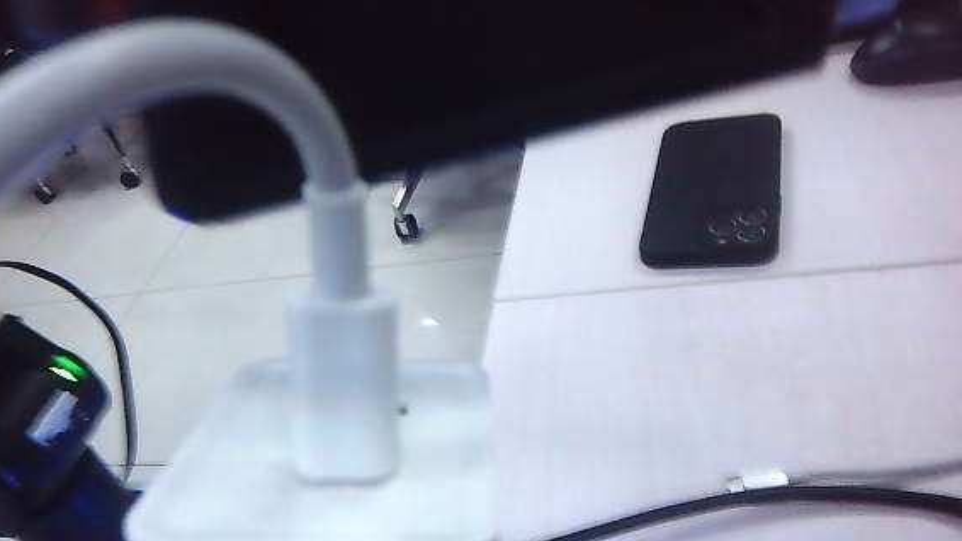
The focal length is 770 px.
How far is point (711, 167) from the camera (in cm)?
56.0
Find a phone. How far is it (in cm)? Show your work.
Location: (711, 191)
Edges: (650, 192), (780, 192)
Span in pixels = 780 - 650 = 130 px
True span ≈ 8.6 cm
Distance = focal length * true span / span in pixels = 770 * 8.6 / 130 = 50.9 cm
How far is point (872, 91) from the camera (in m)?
0.587
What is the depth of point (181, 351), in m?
1.967
